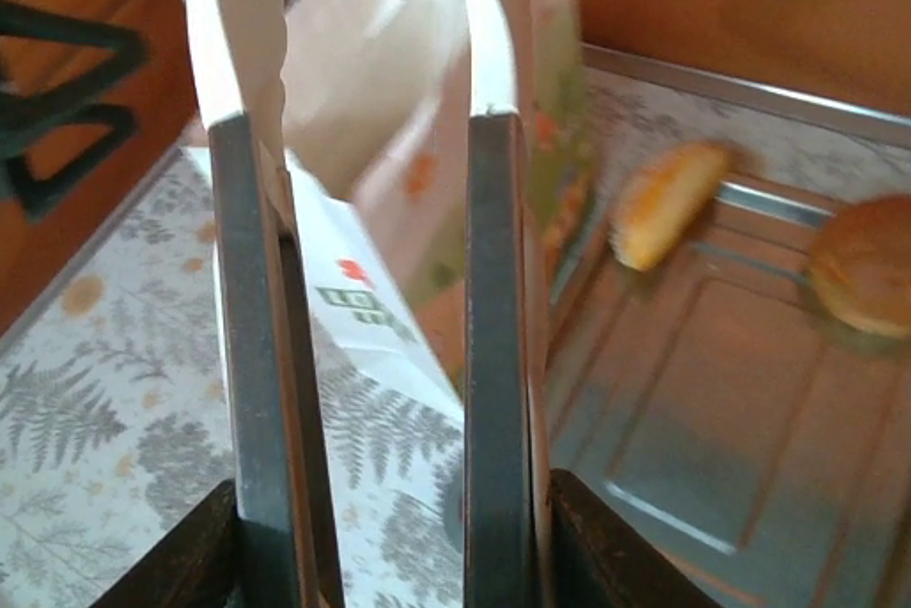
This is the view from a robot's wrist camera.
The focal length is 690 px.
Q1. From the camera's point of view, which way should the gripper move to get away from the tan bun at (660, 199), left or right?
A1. left

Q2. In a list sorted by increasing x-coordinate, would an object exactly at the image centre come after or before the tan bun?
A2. before

